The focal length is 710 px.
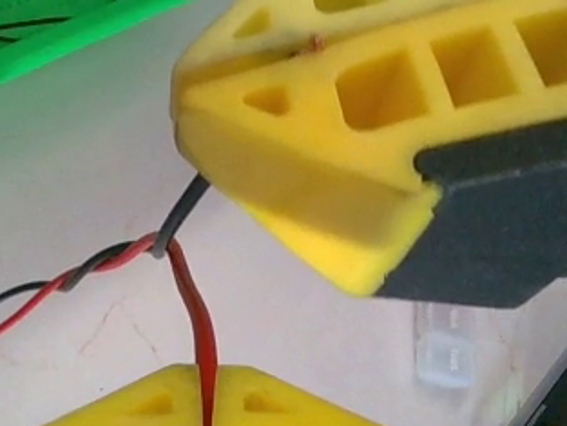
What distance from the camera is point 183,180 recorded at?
47.4 centimetres

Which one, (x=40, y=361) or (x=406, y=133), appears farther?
(x=40, y=361)

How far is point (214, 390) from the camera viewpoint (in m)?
0.085

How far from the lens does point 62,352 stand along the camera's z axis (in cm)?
39.7

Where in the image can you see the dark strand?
[189,200]

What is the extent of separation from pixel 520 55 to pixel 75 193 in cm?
37.5

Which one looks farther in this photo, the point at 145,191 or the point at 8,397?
the point at 145,191

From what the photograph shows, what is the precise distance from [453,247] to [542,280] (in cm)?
2.4

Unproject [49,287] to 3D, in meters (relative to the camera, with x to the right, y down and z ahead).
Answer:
(-0.130, 0.041, 0.390)

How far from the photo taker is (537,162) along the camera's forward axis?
0.085 m

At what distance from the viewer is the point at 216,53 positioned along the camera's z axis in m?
0.101

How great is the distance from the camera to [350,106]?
0.100 metres

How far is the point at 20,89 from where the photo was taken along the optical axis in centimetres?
43.4

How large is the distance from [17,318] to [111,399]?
13.11 inches

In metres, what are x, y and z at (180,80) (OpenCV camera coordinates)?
(-0.015, -0.019, 0.101)

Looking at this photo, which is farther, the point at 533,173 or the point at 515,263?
the point at 515,263

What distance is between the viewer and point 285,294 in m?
0.486

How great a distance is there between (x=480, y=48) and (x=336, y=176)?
26 millimetres

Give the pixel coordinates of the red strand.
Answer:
(201,332)
